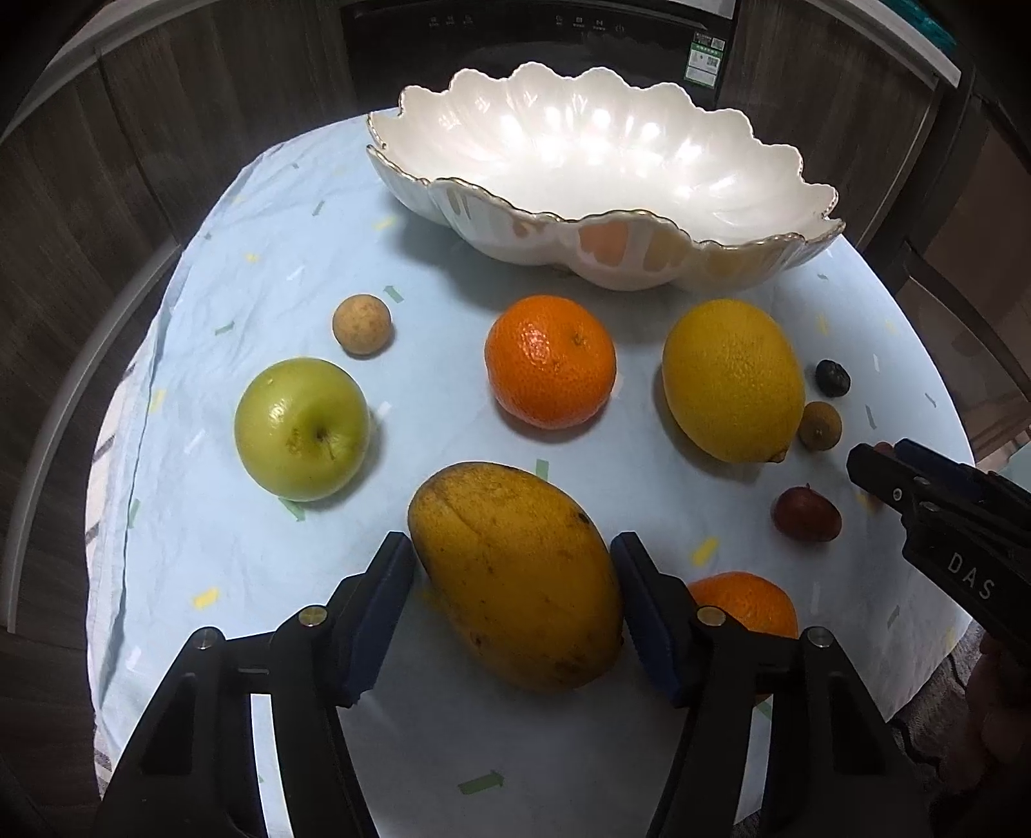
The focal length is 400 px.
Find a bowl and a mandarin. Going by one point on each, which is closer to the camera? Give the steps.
Bowl: pixel (613, 182), depth ≈ 22.6 cm
Mandarin: pixel (549, 356), depth ≈ 11.9 cm
Compare the depths: 11.9 < 22.6
Answer: mandarin
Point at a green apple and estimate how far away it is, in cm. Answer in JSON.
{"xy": [302, 423], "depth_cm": 10.5}
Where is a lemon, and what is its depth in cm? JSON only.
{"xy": [732, 376], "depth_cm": 10.8}
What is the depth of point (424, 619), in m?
0.114
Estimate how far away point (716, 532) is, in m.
0.128
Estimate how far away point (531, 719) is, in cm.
10.0
